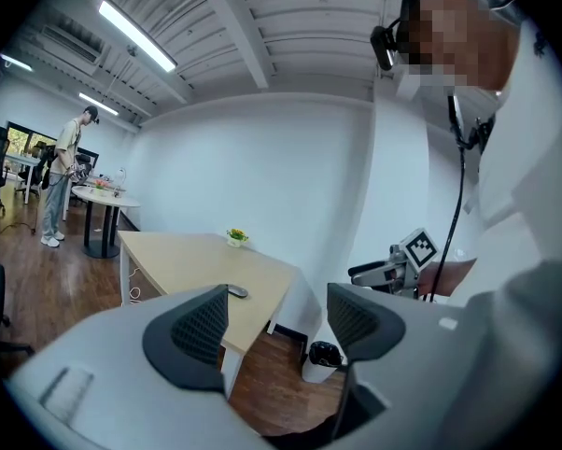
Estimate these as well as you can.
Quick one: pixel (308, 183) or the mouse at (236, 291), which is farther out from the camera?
Pixel (308, 183).
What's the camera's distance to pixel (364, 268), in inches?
12.6 inches.
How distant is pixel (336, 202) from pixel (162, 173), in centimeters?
288.6 centimeters.
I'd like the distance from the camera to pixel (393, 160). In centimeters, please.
95.2 centimeters.
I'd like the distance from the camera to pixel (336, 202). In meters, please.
1.250 meters.
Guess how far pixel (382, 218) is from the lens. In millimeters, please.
973 millimeters.
